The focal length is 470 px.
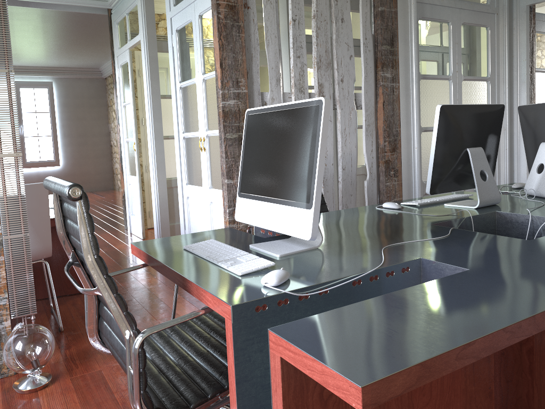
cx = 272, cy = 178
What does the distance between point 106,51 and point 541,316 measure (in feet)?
32.1

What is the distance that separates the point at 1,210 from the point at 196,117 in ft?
6.05

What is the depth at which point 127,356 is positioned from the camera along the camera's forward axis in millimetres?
1154

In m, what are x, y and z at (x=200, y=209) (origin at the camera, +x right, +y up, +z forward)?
(-0.60, -0.26, 3.93)

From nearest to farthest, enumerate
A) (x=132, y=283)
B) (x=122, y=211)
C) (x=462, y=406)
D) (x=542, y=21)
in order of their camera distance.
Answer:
(x=462, y=406) < (x=132, y=283) < (x=542, y=21) < (x=122, y=211)

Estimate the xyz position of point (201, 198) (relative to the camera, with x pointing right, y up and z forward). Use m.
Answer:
(-0.58, -0.17, 3.85)

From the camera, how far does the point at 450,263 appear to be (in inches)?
51.6

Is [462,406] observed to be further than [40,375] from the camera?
No

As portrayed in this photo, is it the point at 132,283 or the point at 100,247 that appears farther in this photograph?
the point at 100,247

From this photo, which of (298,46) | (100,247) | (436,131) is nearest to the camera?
(436,131)

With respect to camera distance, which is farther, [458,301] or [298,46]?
[298,46]

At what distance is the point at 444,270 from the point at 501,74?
3440mm

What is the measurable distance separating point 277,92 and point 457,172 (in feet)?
4.11

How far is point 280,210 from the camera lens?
1497 mm

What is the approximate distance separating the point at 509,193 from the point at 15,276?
2662 millimetres

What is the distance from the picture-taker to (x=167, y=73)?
501cm

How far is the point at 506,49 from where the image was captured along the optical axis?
4118 millimetres

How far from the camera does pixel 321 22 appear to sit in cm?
315

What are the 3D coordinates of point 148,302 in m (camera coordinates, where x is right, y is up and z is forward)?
(-0.87, -0.87, 3.31)

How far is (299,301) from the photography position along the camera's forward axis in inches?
45.9

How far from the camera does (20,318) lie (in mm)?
3126

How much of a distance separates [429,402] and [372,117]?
252 centimetres

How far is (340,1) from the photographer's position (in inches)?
127
